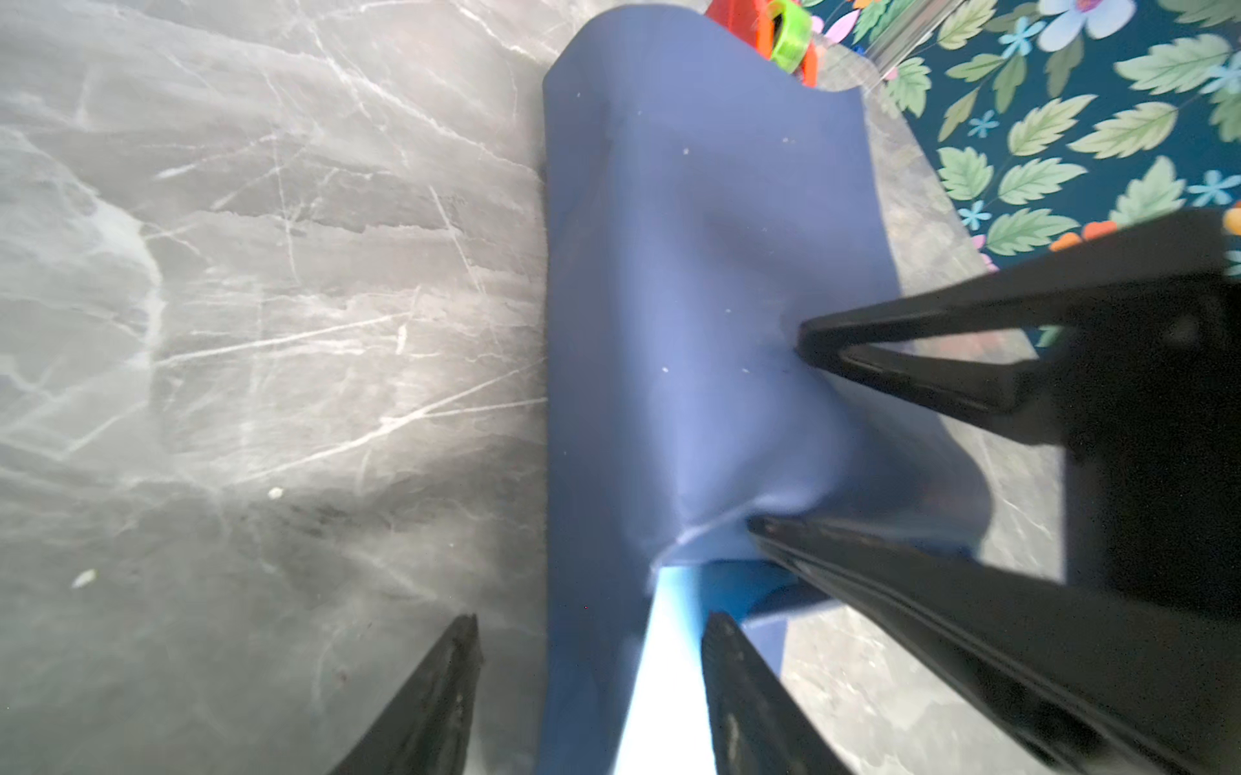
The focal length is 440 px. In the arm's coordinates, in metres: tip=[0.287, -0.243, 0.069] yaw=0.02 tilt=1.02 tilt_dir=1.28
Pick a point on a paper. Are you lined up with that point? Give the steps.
Paper: at (686, 269)
Going straight down, the gripper lands at: (508, 640)
Gap right in the image ≈ 0.022 m
Gap up in the image ≈ 0.091 m
Image right, in the arm's axes = (cos(yaw), sin(yaw)) = (cos(0.02), sin(0.02)) = (1.000, 0.020)
Image up, in the arm's axes = (-sin(yaw), cos(yaw)) = (-0.020, 1.000)
Move = gap right · image right + gap up · image up = 0.022 · (1.000, 0.020) + 0.091 · (-0.020, 1.000) = (0.020, 0.091) m
Goal = tip + move = (0.287, -0.243) + (0.020, 0.091) = (0.307, -0.152) m
Distance to move = √(0.020² + 0.091²) = 0.093 m
Lined up (within 0.02 m)? 0.093 ≥ 0.02, so no
